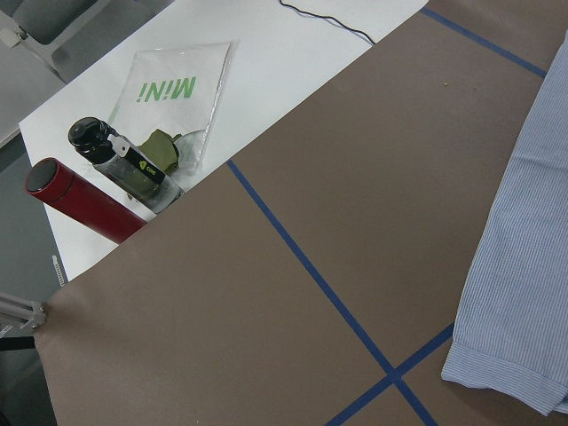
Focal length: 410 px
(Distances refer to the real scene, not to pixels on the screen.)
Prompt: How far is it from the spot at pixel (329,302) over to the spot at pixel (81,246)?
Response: About 0.526 metres

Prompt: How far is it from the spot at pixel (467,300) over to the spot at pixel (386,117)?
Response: About 0.282 metres

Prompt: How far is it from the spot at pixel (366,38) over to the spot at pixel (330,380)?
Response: About 0.656 metres

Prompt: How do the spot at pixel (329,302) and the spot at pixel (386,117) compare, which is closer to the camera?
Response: The spot at pixel (329,302)

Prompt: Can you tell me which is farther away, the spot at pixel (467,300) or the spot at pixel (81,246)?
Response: The spot at pixel (81,246)

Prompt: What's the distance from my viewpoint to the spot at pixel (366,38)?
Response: About 0.822 metres

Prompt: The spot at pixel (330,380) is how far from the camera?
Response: About 0.464 metres

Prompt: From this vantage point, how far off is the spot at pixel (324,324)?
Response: About 0.494 metres

